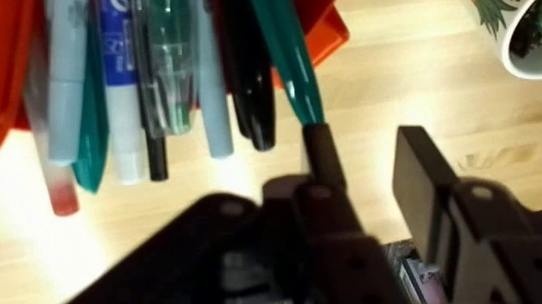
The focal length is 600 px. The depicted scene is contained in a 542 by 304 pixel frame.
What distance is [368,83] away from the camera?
342mm

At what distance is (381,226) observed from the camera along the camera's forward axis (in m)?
0.510

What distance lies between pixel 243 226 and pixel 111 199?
26.6 cm

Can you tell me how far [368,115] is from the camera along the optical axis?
14.51 inches

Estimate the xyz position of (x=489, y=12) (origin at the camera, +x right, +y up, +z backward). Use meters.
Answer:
(0.095, 0.061, -0.256)

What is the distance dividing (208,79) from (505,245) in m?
0.091

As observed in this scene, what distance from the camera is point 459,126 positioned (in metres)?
0.412

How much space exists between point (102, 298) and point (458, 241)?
0.075 metres

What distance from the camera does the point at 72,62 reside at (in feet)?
0.475

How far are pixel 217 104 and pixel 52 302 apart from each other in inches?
13.63

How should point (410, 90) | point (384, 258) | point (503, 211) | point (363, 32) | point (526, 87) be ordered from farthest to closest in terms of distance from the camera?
point (526, 87) > point (410, 90) > point (363, 32) > point (503, 211) > point (384, 258)

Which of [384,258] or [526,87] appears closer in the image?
[384,258]

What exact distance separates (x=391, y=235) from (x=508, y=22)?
1.029 ft

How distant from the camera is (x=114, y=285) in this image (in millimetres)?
98

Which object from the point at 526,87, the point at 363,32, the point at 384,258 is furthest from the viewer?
the point at 526,87

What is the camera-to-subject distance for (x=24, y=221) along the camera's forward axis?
1.175ft

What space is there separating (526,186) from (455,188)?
1.438 ft

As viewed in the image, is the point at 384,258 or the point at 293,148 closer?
the point at 384,258

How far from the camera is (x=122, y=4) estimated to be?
0.152 meters

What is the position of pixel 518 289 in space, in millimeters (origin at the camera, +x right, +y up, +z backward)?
(37, -21, -93)

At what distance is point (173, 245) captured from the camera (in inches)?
4.26

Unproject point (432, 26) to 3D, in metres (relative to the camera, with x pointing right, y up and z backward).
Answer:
(0.087, 0.068, -0.317)

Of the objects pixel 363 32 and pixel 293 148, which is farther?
pixel 293 148
